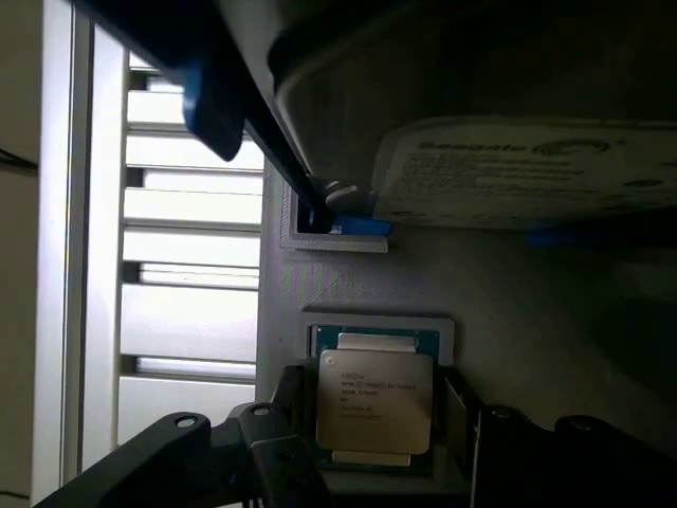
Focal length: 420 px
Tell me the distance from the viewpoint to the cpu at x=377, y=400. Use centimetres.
14.6 cm
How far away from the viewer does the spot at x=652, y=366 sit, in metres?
0.158 m
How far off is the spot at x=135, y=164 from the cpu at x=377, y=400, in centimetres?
13.4 cm
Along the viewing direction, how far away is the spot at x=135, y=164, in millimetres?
171 mm
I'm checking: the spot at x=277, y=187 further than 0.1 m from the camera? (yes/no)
Yes
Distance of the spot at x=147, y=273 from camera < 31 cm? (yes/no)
Yes
